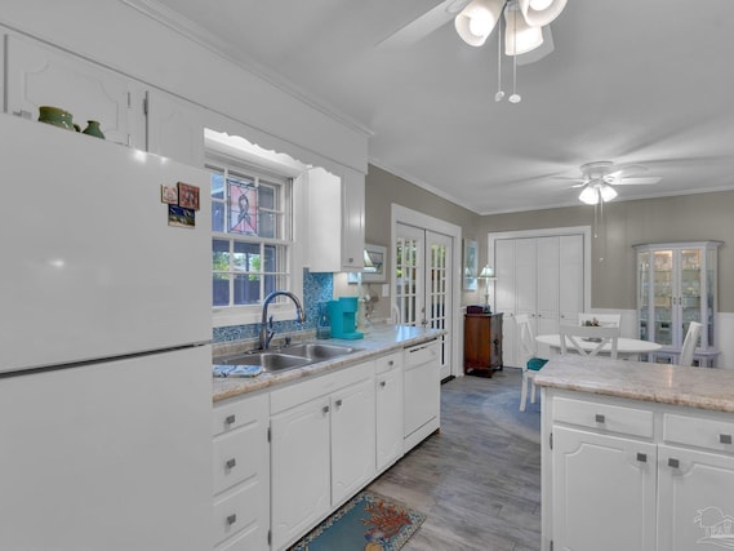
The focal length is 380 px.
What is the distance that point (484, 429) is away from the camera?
11.4 feet

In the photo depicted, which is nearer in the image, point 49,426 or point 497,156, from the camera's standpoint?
point 49,426

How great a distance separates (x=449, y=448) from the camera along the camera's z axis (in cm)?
308

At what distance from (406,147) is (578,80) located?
1.40m

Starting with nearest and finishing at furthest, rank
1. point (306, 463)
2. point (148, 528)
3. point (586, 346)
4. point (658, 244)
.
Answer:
point (148, 528) < point (306, 463) < point (586, 346) < point (658, 244)

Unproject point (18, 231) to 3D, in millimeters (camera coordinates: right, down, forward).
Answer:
(-723, -91, 767)

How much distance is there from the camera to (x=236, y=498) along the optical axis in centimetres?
156

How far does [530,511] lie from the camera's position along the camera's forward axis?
227 cm

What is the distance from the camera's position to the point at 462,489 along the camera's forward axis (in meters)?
2.48

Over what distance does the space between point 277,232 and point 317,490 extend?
5.53 ft

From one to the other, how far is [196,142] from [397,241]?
2663 millimetres

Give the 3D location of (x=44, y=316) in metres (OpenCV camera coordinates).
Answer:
(-0.70, 0.09, 0.80)

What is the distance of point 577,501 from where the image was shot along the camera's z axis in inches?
64.1

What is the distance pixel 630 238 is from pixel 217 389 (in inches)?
220

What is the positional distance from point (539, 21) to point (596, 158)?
8.98 feet

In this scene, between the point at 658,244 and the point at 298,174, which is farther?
the point at 658,244

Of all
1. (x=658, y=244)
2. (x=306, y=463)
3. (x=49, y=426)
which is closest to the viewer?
(x=49, y=426)

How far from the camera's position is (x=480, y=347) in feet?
17.4

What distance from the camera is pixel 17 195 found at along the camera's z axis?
2.51 feet

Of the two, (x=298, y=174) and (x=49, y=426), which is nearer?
(x=49, y=426)

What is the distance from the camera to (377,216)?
146 inches

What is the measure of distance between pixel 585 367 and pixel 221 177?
2289mm

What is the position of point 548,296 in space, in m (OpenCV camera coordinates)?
(2.66, 0.30, 5.72)
